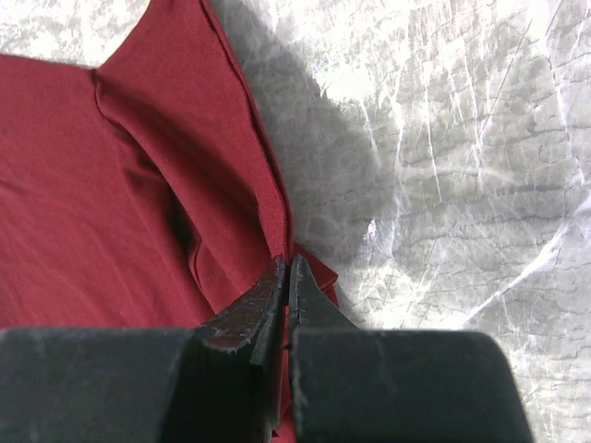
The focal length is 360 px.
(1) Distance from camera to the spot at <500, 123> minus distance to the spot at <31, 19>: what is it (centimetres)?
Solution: -10.9 cm
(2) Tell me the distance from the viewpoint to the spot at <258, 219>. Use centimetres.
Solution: 20.5 cm
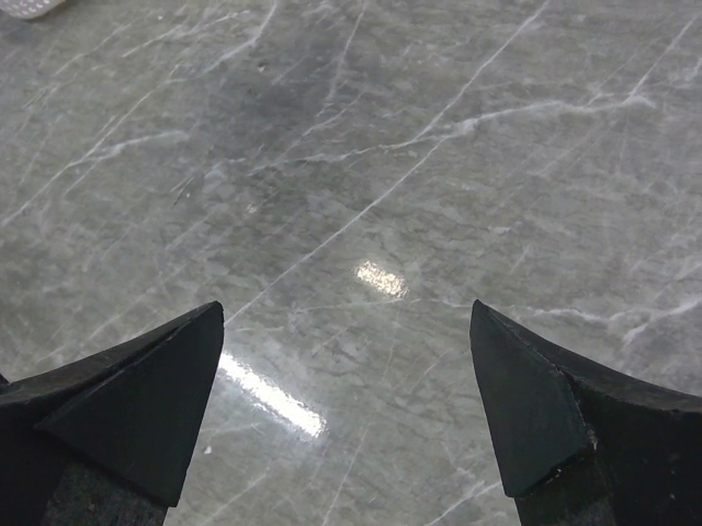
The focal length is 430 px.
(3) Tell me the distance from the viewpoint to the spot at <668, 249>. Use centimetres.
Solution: 32.1 cm
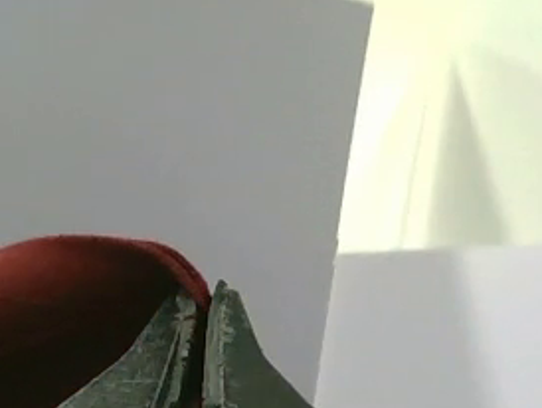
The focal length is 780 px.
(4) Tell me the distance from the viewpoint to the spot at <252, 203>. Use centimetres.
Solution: 87.8 cm
